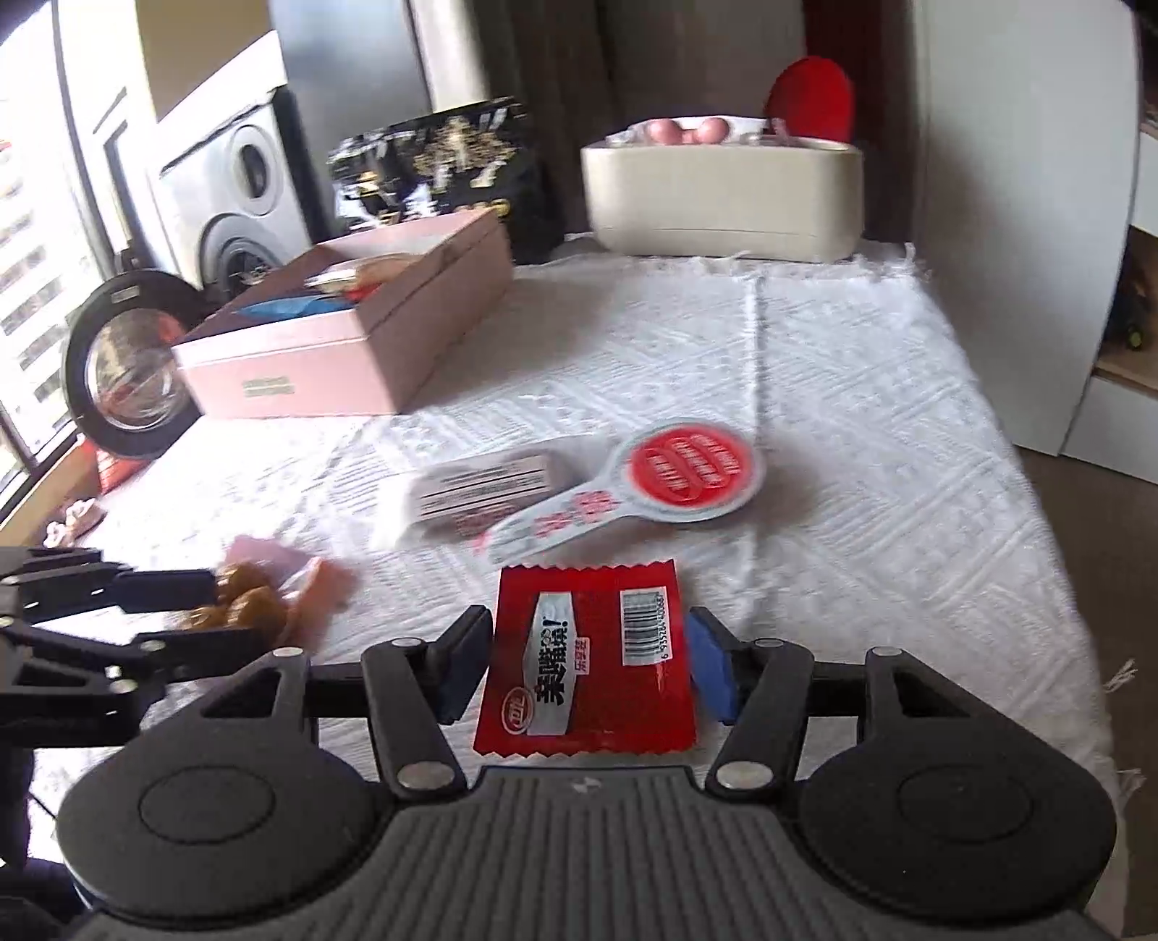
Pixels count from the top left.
the depth move for the barcode seen at (645, 628) to reach the washing machine seen at (243, 200), relative to the camera, is farther
The horizontal direction the pink box seen at (360, 360) must move in the image to reach the barcode seen at (645, 628) is right.
In the frame, the washing machine seen at (243, 200) relative to the barcode seen at (645, 628) is on the left.
Pushing the washing machine seen at (243, 200) to the pink box seen at (360, 360) moves it, in depth from the camera, closer
The barcode seen at (645, 628) is the target; the vertical direction the pink box seen at (360, 360) needs to travel in the image is down.
